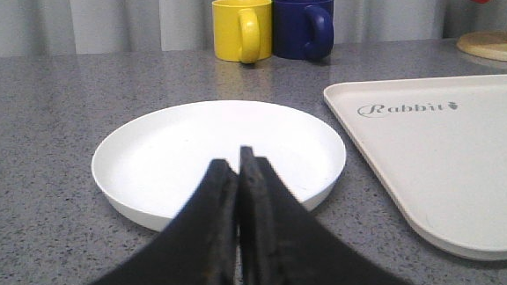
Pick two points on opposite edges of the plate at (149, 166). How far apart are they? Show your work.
Real size ≈ 17.7 cm
Edges: (94, 178), (343, 143)
Size in pixels = √((343 − 94)² + (178 − 143)²) = 251 px
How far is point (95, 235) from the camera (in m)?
0.265
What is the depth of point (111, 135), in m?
0.348
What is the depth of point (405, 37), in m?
0.710
